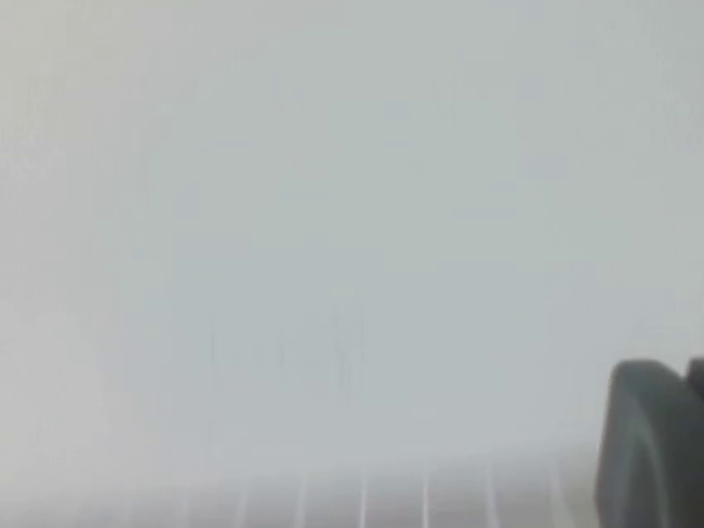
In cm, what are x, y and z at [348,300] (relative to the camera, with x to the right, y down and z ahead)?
(-0.2, 2.6, 71.1)

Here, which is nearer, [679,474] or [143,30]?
[679,474]

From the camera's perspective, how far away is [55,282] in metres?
0.727

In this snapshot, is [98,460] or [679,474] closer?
[679,474]

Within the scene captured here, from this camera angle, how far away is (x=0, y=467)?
31.08 inches

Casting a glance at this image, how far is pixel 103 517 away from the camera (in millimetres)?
783

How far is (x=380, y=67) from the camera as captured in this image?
0.659 meters

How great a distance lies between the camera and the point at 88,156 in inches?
27.32

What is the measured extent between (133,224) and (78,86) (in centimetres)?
10.4

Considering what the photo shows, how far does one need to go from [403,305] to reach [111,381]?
230 millimetres

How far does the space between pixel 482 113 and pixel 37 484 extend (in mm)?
451

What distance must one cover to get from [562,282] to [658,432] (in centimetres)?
61.1

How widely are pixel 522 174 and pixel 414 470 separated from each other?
0.232 meters

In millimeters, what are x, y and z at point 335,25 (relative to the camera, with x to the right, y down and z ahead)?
(-11, -156, 651)

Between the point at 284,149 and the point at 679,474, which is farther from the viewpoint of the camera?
the point at 284,149

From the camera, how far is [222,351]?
0.734 meters

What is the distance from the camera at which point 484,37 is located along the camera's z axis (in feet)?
2.125

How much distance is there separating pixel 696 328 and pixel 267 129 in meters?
0.319

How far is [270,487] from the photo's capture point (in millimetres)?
757

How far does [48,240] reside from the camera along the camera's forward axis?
0.717m

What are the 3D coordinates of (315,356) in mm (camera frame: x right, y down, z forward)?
(-26, 67, 725)
